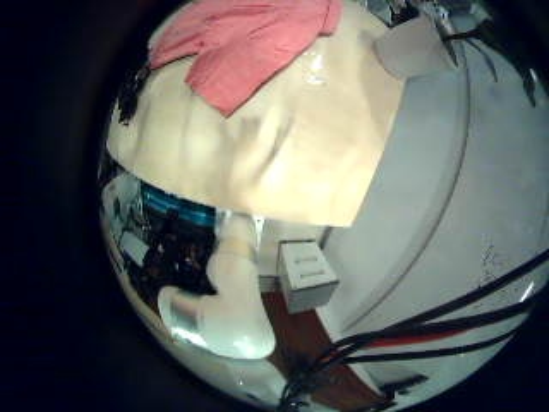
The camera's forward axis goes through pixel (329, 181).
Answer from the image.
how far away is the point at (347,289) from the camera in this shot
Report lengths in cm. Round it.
approx. 86 cm
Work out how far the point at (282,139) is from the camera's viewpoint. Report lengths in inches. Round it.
approx. 10 in
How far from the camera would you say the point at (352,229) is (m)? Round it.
approx. 0.97 m
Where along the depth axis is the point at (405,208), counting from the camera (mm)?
approx. 686 mm
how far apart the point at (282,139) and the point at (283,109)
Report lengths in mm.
approx. 68 mm
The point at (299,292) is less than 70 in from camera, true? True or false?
true
